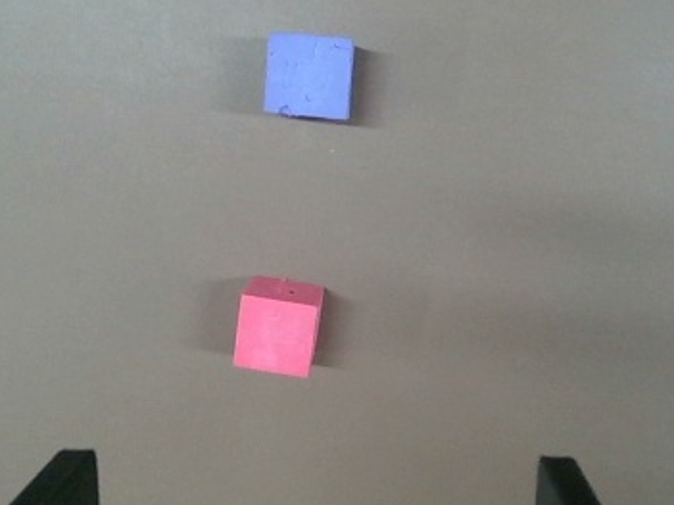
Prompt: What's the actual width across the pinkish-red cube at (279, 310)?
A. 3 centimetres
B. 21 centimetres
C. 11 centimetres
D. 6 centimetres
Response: D.

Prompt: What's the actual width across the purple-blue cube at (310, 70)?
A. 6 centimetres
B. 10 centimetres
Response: A.

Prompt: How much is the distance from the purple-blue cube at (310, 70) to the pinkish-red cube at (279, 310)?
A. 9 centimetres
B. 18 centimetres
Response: B.

